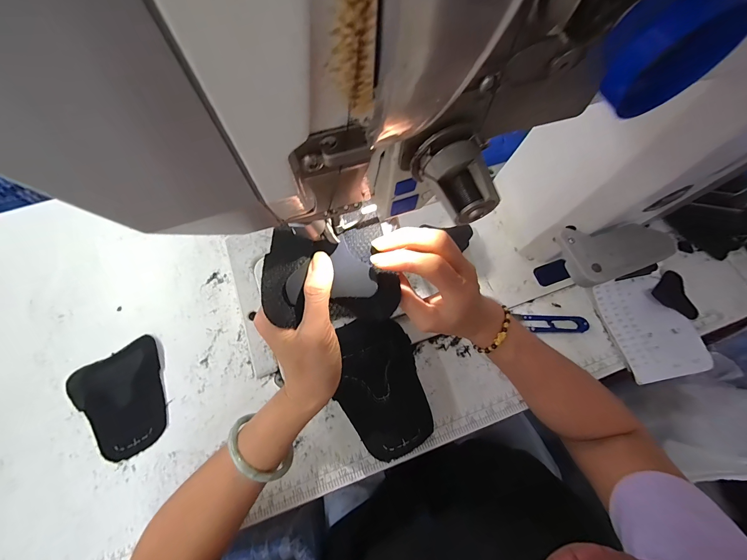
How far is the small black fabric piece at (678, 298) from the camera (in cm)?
41.8
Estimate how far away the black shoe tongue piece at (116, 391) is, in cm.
37.1
